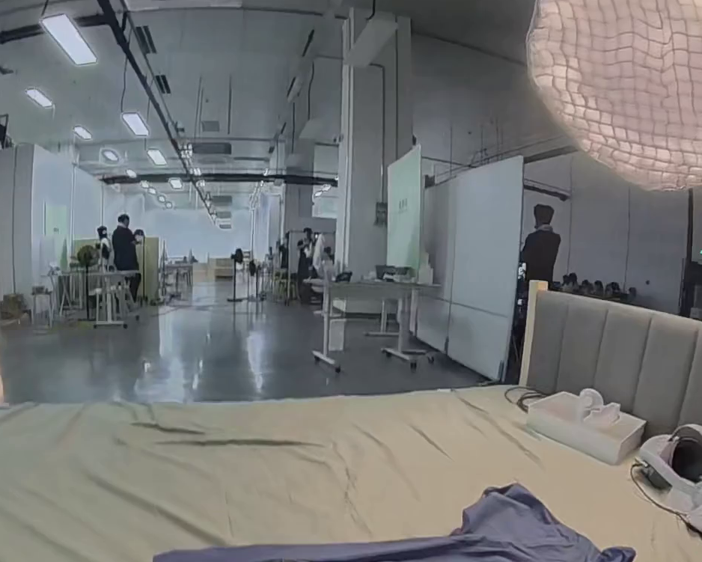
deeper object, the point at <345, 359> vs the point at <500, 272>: point at <345, 359>
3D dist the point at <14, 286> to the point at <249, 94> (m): 5.5
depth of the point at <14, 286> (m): 5.5
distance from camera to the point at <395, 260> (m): 4.8
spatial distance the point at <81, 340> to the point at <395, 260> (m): 3.7
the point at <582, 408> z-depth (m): 1.0
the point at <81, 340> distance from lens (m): 4.2
